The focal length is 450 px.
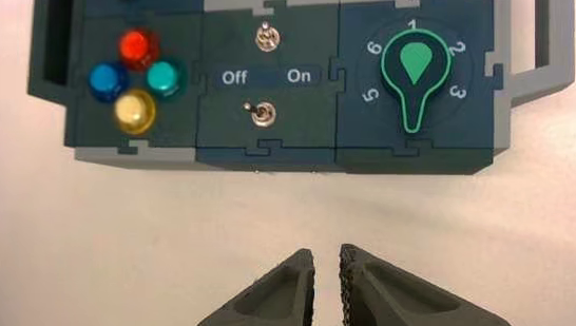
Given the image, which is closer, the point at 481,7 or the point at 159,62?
the point at 481,7

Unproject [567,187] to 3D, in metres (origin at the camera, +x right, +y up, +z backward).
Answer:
(0.216, -0.019, -0.338)

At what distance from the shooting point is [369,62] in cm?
29.6

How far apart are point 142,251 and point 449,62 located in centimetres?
30.9

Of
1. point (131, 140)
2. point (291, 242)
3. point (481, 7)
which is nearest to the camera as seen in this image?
point (481, 7)

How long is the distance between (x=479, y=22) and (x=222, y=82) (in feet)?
0.570

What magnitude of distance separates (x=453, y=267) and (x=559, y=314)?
0.085 m

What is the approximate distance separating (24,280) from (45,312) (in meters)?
0.040

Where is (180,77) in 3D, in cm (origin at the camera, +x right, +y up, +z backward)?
(-7.6, 6.0, -32.5)

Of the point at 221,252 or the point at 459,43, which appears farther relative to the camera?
the point at 221,252

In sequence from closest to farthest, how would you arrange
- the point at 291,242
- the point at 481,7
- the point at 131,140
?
1. the point at 481,7
2. the point at 131,140
3. the point at 291,242

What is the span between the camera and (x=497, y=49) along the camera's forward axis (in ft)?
0.919

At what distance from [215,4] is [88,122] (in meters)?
0.129

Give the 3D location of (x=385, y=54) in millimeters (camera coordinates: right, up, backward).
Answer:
(59, 66, -274)

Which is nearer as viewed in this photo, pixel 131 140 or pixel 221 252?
pixel 131 140

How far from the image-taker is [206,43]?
32.4 cm

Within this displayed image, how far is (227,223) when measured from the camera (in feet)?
1.311

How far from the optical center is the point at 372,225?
14.53 inches

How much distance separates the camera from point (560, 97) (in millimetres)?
347

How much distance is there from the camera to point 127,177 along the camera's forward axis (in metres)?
0.428

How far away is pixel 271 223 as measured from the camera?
39.0cm

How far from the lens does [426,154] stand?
0.283 meters

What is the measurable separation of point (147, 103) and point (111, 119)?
33 mm
